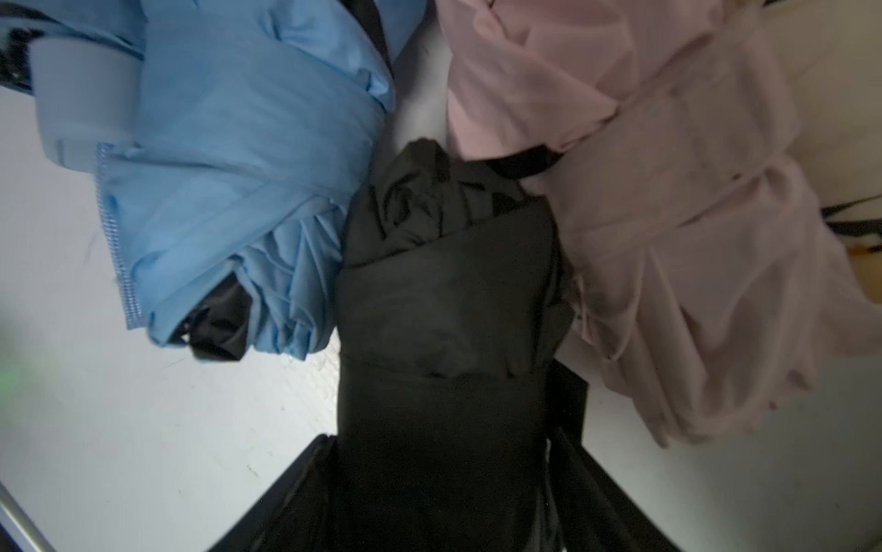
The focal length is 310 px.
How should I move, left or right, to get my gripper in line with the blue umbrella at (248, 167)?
Left
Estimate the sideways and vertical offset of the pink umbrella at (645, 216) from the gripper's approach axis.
5 centimeters right; 7 centimeters up
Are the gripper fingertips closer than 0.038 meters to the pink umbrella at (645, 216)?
No
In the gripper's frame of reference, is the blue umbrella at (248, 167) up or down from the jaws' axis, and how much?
8 centimeters up
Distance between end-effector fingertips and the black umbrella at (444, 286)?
Around 5 centimeters
